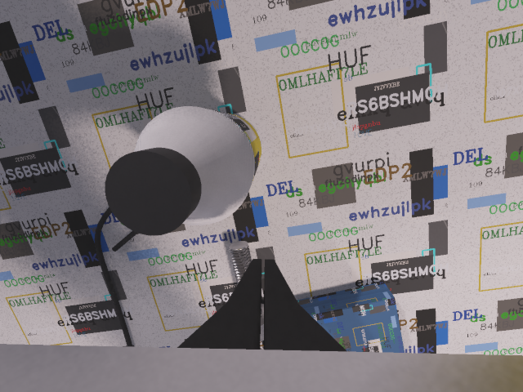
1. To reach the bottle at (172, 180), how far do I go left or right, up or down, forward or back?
0.030 meters to the left, 0.037 meters up, 0.002 meters back
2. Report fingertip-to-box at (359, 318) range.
0.215 meters
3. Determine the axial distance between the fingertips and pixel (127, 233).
0.176 meters
